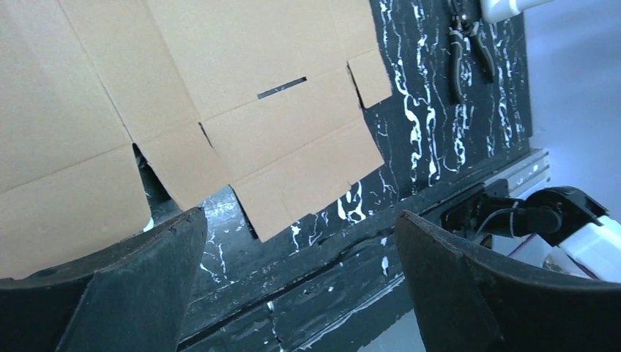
Assess if point (x=72, y=61) is at a larger distance from the camera than point (x=411, y=307). (Y/N)
N

What's the distance from my viewpoint to point (x=495, y=302)?
That's 7.3 cm.

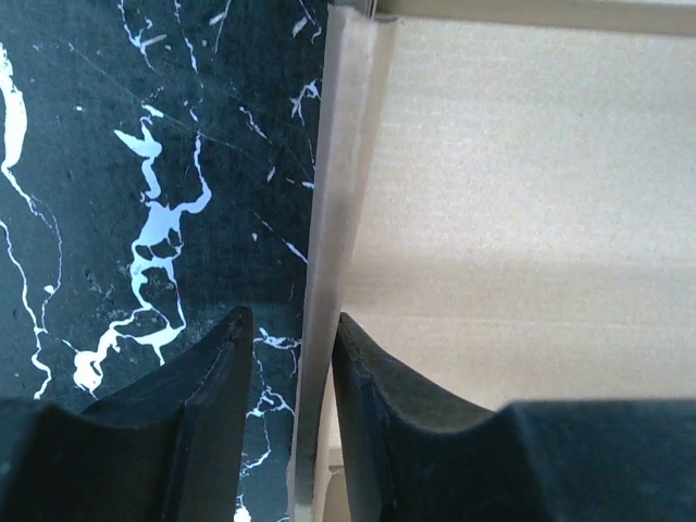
Assess if point (x=469, y=103) is at a larger distance from the camera than point (x=334, y=402). (Y/N)
N

What's the distance from my viewpoint to point (x=498, y=41)?
That's 13.0 cm.

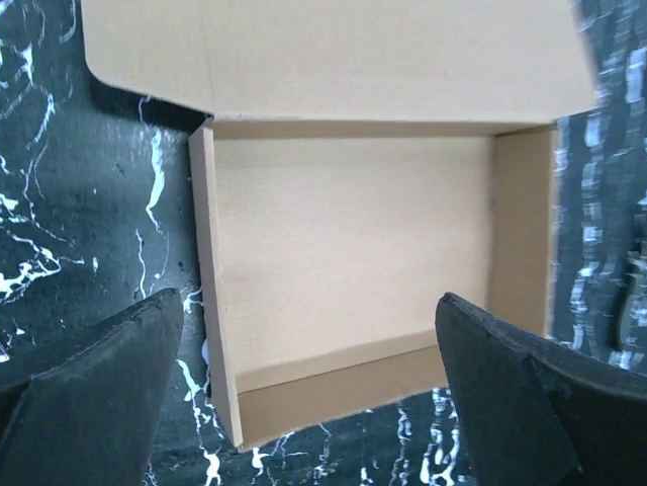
Assess if point (x=52, y=191) is at a larger distance from the camera than point (x=298, y=305). (Y/N)
N

What's the distance from my viewpoint to point (x=451, y=42)?
That's 30.0 cm.

